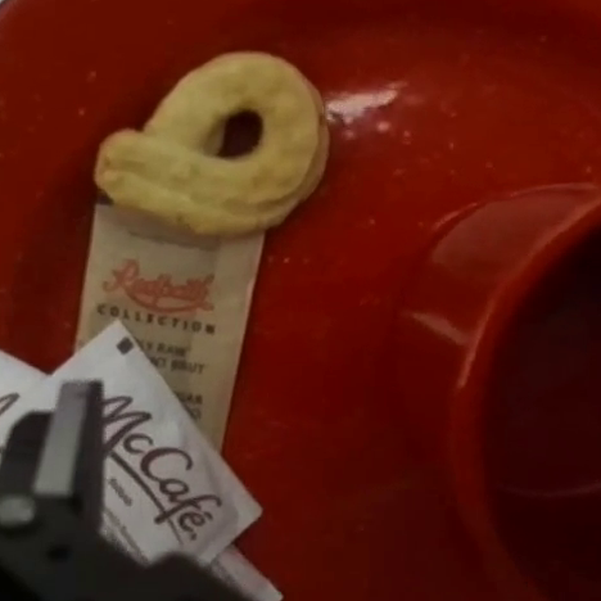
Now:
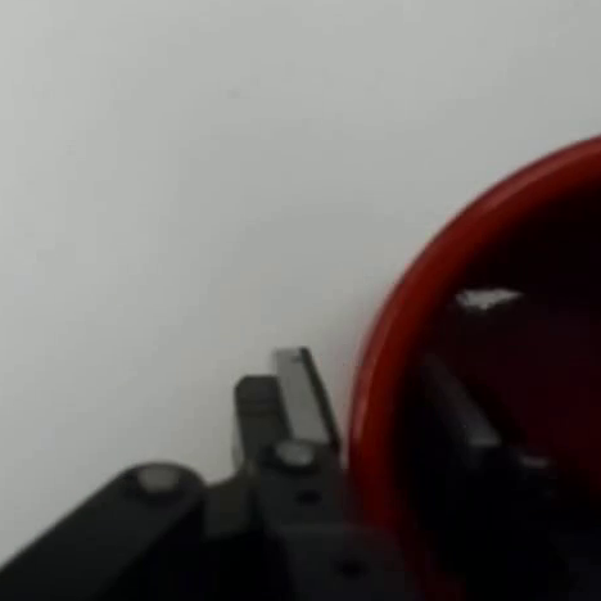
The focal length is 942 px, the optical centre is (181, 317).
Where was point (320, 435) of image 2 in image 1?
on the gripper
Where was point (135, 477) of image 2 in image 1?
on the gripper
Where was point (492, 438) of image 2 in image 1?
on the gripper
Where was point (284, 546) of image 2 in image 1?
on the gripper
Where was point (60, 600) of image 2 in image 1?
on the gripper
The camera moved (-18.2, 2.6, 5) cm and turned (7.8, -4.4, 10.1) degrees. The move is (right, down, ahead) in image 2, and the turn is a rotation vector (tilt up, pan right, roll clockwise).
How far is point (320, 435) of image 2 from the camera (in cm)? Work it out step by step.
Match in image 1: it moves with the camera, so can't triangulate
Estimated depth ≈ 13.5 cm
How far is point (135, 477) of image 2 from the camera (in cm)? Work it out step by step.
Match in image 1: it moves with the camera, so can't triangulate
Estimated depth ≈ 12.0 cm
